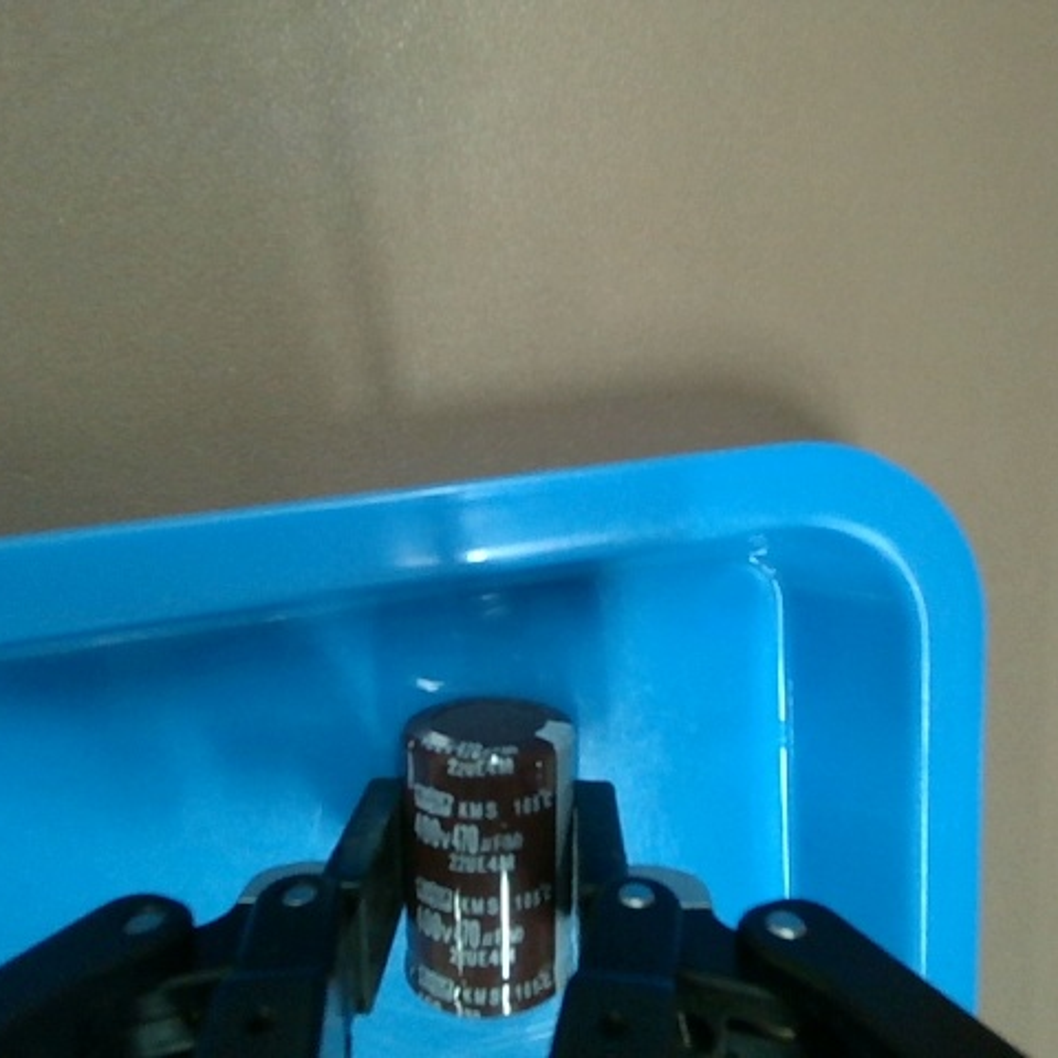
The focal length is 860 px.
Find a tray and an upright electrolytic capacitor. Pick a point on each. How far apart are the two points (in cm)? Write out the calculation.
Tray: at (867, 574), depth ≈ 14.9 cm
Upright electrolytic capacitor: at (483, 849), depth ≈ 13.4 cm
Difference across the image ≈ 7.8 cm
Depth difference = 14.9 - 13.4 = 1.5 cm
Total distance = sqrt(difference across the image^2 + depth difference^2) = sqrt(7.8^2 + 1.5^2) = 7.9 cm
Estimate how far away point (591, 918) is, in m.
0.12
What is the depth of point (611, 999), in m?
0.09
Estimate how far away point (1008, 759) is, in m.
0.20
